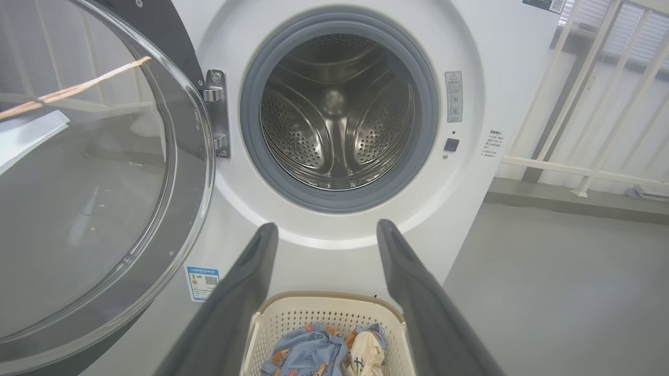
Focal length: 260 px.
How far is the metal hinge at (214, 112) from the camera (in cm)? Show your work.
Real size ≈ 13.8 cm
Endpoints: (212, 69), (218, 157)
Size in pixels = √((218 - 212)² + (157 - 69)²) = 88 px
Depth = focal length · real size / size in pixels = 260 · 13.8 / 88 = 40.8 cm
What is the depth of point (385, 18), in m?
0.363
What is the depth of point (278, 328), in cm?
53.6
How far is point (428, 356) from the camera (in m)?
0.060
